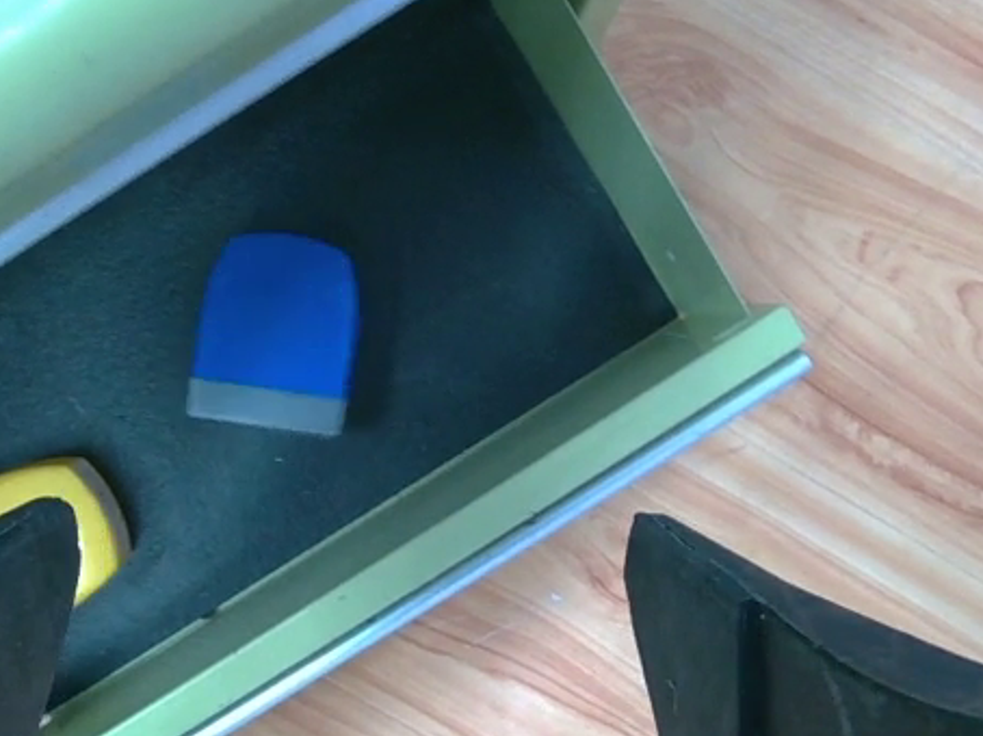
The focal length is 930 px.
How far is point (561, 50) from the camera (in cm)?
23.2
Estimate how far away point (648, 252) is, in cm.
26.5
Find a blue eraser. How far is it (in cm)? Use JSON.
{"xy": [276, 332], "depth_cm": 25.1}
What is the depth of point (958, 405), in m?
0.282
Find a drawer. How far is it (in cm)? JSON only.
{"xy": [568, 349], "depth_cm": 27.5}
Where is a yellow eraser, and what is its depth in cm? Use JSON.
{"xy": [105, 537], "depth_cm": 26.4}
